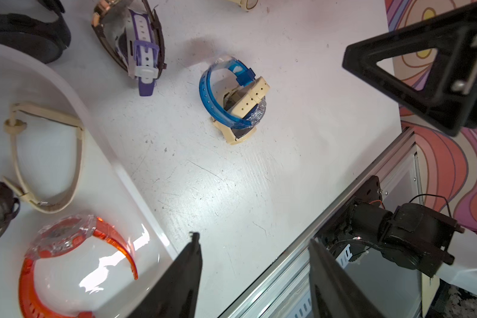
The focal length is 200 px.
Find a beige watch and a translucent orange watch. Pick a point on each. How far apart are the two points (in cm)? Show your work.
Beige watch: at (14, 126), depth ≈ 14.7 cm
Translucent orange watch: at (60, 236), depth ≈ 15.8 cm
Difference in the image plane ≈ 8.4 cm
Depth difference = 15.8 - 14.7 = 1.1 cm
Straight-line distance = √(difference in the image plane² + depth difference²) = √(8.4² + 1.1²) = 8.5 cm
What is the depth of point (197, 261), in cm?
9.9
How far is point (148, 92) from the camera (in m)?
0.187
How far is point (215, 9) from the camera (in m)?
0.237
